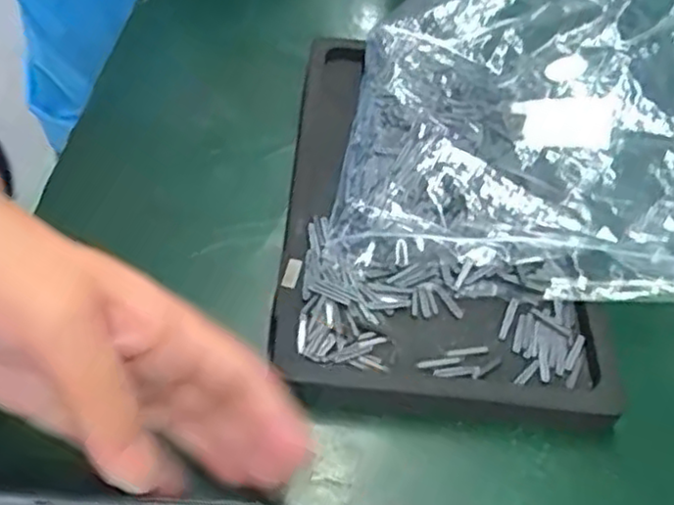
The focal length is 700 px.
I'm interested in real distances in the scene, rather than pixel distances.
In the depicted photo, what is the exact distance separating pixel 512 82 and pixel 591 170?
91 mm

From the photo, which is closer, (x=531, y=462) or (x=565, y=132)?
(x=531, y=462)

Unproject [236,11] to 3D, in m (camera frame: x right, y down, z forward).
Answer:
(-0.079, -0.190, 0.532)

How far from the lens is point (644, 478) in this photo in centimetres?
31.8

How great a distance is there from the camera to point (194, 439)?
279 millimetres

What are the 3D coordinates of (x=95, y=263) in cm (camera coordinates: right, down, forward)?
(-7.8, 0.3, 22.3)

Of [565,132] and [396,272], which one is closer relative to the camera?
[396,272]

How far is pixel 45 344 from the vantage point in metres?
0.203

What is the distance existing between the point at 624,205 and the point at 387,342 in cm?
14.7

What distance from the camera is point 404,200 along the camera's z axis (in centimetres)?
36.5

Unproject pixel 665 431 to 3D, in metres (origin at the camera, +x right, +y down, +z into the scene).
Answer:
(0.149, 0.080, 0.333)

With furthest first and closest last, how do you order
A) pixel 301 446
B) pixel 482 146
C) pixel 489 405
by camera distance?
pixel 482 146 > pixel 489 405 > pixel 301 446

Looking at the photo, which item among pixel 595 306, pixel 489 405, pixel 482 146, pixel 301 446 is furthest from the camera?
pixel 482 146

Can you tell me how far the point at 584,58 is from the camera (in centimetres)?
44.2

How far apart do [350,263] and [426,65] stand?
158 millimetres

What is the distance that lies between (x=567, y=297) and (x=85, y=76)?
68.0cm

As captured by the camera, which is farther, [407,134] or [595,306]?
[407,134]

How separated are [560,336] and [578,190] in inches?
3.32

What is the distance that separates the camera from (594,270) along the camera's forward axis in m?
0.350

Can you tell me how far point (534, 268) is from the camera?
351 millimetres

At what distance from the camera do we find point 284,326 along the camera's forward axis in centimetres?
32.6

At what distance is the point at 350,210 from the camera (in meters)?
0.364

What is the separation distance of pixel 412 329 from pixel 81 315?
0.556 ft
